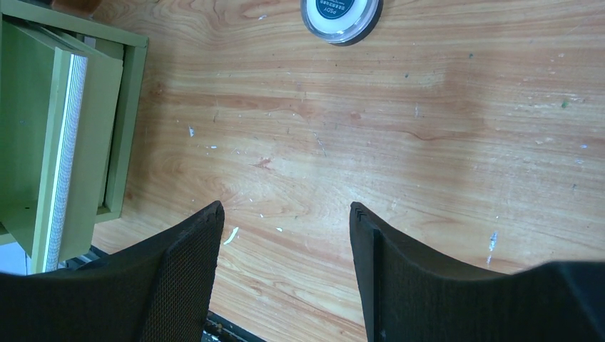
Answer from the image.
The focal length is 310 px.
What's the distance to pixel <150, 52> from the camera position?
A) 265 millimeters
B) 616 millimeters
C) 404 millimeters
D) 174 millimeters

C) 404 millimeters

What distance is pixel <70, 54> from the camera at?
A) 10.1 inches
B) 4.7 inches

A) 10.1 inches

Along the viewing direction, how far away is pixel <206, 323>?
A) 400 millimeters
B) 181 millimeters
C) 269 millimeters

A) 400 millimeters

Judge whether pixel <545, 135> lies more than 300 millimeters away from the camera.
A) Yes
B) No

B) No

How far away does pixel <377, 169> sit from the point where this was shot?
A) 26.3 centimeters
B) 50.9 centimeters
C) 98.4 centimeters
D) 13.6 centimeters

A) 26.3 centimeters

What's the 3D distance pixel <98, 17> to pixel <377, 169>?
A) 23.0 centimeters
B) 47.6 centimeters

B) 47.6 centimeters

